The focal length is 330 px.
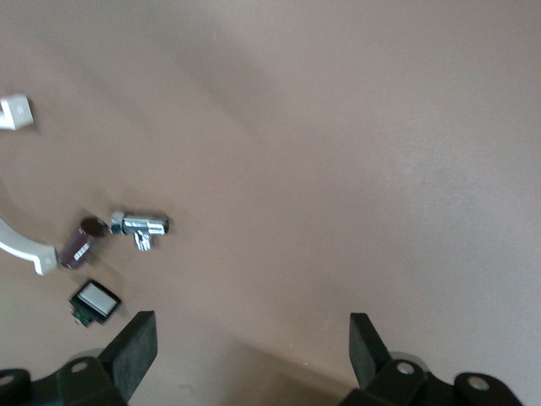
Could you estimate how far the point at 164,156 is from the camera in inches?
12.91

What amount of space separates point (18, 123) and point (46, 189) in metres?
0.076

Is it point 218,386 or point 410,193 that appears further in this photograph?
point 218,386

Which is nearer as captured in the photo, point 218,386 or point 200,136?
point 200,136

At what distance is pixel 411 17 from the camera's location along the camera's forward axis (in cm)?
25.7

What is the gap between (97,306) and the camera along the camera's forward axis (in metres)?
0.389

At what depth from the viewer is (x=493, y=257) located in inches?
13.02

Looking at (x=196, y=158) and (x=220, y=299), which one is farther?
(x=220, y=299)

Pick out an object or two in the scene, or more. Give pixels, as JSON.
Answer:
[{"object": "white ring", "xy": [17, 245]}]

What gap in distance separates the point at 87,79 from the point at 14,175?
14.9 cm

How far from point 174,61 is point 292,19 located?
109mm

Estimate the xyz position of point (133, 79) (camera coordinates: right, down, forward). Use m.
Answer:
(-0.129, -0.118, 0.301)

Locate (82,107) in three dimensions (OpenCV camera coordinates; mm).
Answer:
(-187, -97, 318)

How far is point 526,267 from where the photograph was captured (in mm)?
331

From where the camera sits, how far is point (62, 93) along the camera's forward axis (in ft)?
1.031

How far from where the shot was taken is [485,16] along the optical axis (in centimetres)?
25.1

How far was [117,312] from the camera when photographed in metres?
0.423

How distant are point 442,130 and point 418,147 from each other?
0.080 ft
